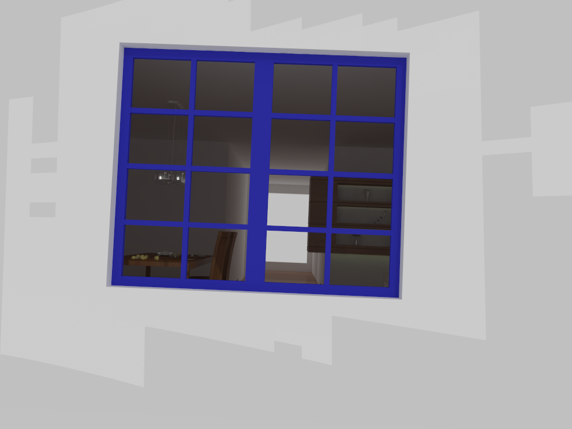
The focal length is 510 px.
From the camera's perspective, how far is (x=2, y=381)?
2.93 metres

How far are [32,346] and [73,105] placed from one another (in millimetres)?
1414

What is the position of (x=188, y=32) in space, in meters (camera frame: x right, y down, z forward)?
(-0.57, -1.07, 3.00)

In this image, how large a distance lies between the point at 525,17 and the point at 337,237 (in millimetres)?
5331

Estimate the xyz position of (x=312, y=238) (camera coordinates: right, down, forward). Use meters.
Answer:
(0.40, 0.36, 7.77)

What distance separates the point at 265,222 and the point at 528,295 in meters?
1.56

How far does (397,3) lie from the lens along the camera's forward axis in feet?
9.82

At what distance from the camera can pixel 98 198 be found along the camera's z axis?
9.73 ft

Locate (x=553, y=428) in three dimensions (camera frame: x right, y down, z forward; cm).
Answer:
(150, 121, 289)

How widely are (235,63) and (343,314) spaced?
2484 millimetres

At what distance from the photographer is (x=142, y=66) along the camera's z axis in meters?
4.54

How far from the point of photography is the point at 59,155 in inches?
117

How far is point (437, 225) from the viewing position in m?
2.94

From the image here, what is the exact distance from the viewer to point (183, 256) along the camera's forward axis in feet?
9.93

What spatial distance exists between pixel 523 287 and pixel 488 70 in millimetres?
1267

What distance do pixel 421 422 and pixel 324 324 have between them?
2.54 feet

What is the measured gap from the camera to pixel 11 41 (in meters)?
3.00

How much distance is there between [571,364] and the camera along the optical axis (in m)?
2.90
